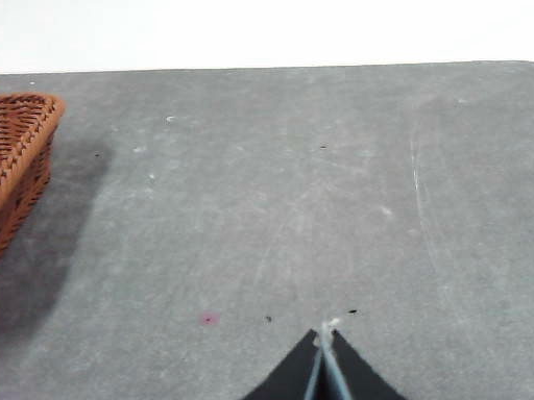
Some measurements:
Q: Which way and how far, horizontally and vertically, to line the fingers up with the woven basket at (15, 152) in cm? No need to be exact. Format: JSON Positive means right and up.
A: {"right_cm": -22, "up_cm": 2}
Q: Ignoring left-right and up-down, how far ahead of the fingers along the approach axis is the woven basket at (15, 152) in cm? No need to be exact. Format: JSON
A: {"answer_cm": 22}
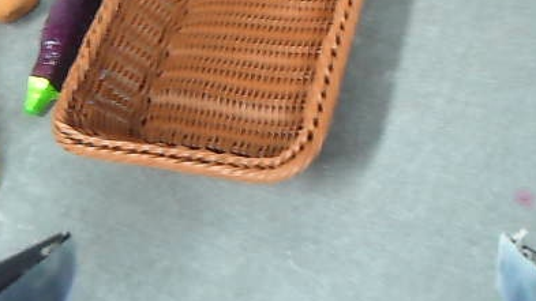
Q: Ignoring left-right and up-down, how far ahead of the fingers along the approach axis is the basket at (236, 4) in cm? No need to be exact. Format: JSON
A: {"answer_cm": 39}
